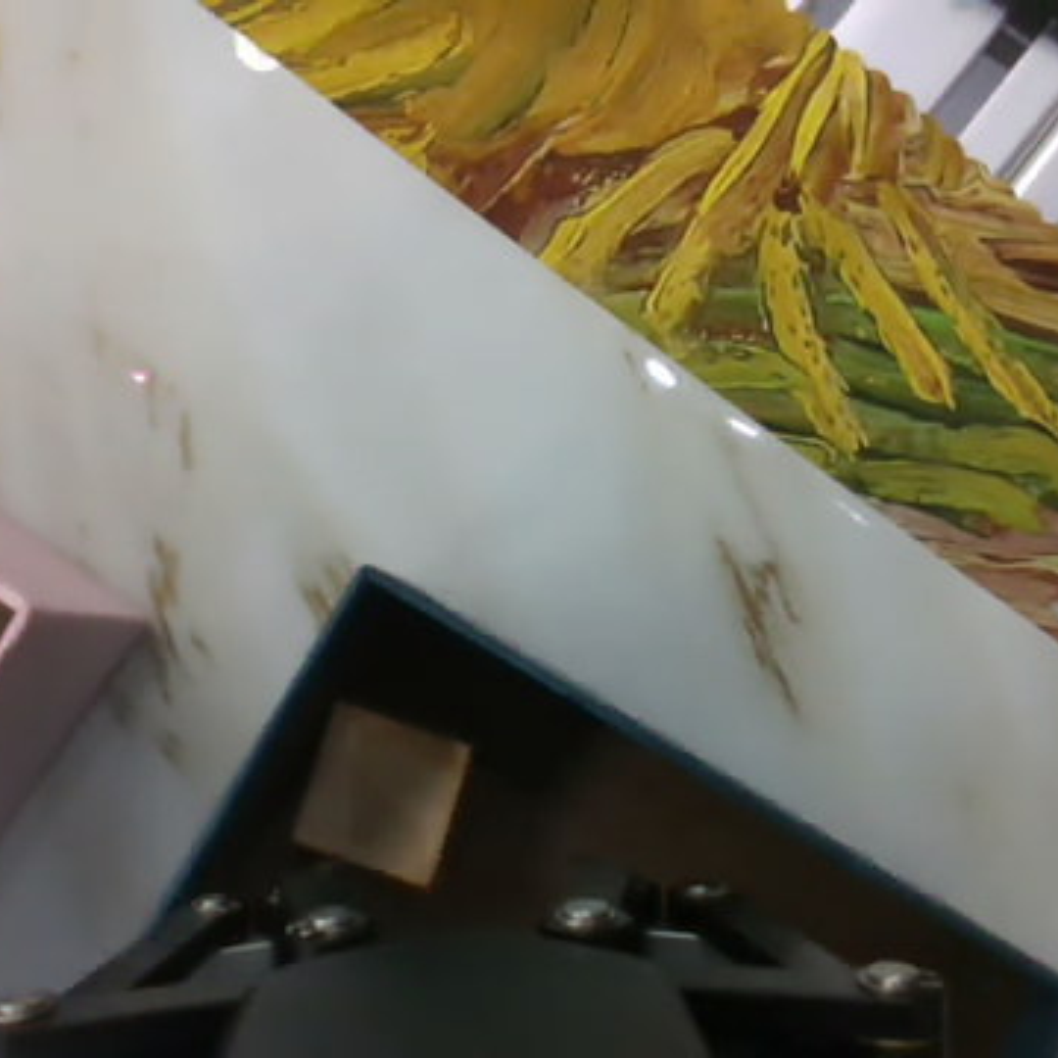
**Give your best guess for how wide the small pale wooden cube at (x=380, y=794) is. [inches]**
~1.2 in.

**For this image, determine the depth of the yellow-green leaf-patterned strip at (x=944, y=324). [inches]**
~12.3 in.

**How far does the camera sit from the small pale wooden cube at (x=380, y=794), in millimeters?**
~284 mm.

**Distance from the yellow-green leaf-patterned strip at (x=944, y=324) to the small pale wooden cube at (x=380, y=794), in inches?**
~6.7 in.

